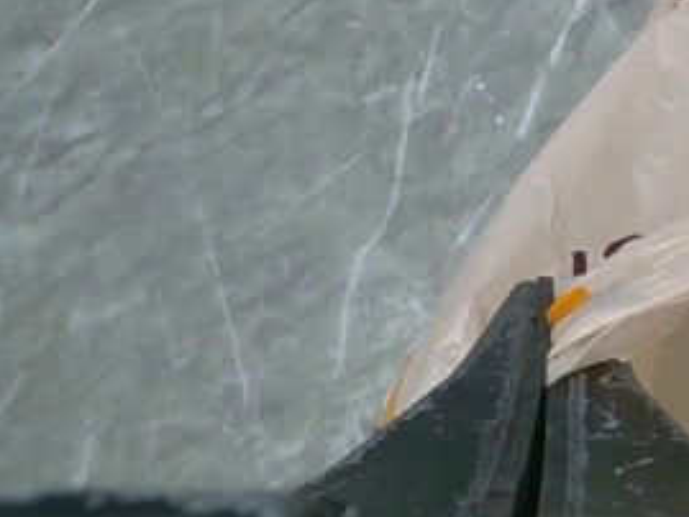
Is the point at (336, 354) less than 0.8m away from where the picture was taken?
yes

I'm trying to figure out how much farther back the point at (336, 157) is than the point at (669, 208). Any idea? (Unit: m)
The point at (336, 157) is farther by 0.273m.

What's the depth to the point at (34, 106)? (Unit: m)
Somewhere near 0.479m.

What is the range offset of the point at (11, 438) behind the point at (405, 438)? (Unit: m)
By about 0.345m.

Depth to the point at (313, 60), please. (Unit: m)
0.431m.

